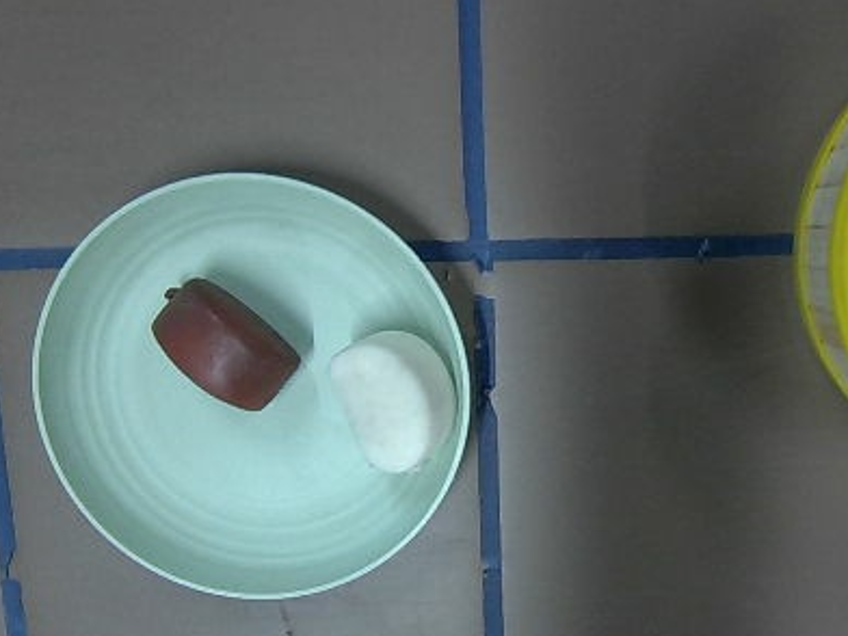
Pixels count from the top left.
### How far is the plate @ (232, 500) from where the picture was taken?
The plate @ (232, 500) sits about 48.9 cm away.

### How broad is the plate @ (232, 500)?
19.7 cm

